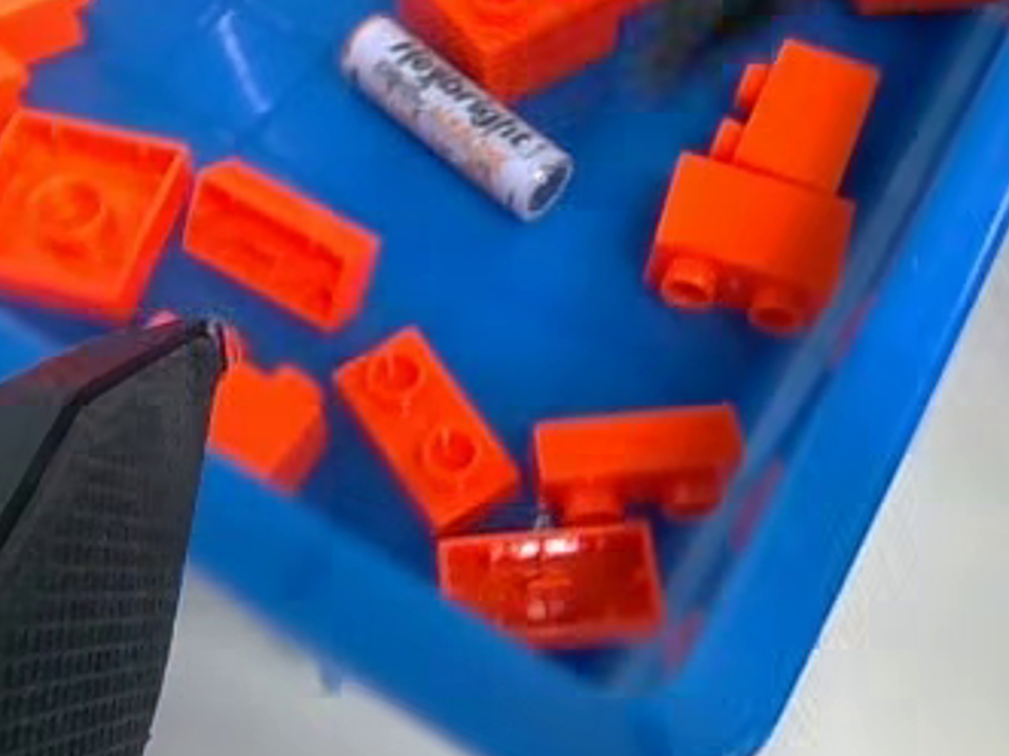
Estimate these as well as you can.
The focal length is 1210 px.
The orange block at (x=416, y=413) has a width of fifteen millimetres.
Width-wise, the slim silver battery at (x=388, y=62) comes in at fourteen millimetres.
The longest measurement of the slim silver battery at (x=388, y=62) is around forty-eight millimetres.
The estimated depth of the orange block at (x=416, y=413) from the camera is one hundred eighty millimetres.
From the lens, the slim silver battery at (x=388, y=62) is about two hundred twelve millimetres away.
